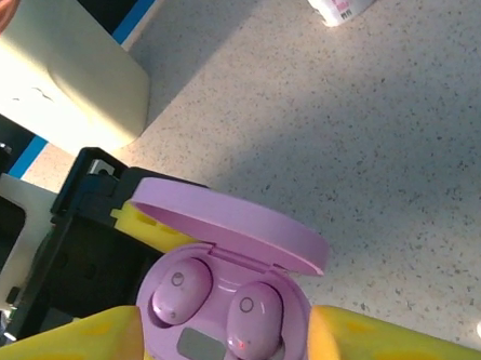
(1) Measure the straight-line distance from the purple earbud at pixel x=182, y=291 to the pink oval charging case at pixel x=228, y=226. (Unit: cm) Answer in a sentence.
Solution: A string stretched from the purple earbud at pixel x=182, y=291 to the pink oval charging case at pixel x=228, y=226 would measure 3.8 centimeters.
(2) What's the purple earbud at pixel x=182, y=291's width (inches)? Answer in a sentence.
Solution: A grasp on the purple earbud at pixel x=182, y=291 requires a jaw opening of about 0.6 inches.
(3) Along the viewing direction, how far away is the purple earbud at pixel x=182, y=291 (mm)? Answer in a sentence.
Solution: The estimated depth of the purple earbud at pixel x=182, y=291 from the camera is 128 millimeters.
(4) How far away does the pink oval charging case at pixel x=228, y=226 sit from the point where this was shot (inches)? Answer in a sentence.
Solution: The pink oval charging case at pixel x=228, y=226 sits 4.0 inches from the camera.
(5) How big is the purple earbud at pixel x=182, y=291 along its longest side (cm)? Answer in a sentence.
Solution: The physical length of the purple earbud at pixel x=182, y=291 comes to roughly 2.2 centimeters.
